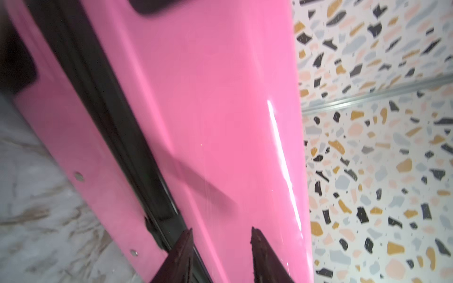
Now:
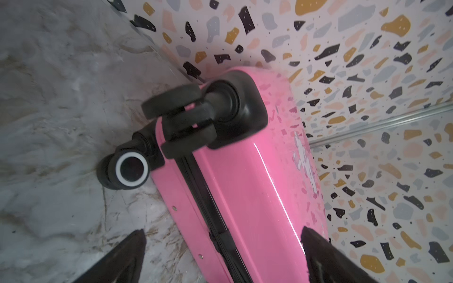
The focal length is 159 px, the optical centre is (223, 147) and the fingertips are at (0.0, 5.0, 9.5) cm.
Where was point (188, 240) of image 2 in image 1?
[111, 230]
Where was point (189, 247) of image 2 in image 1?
[114, 239]
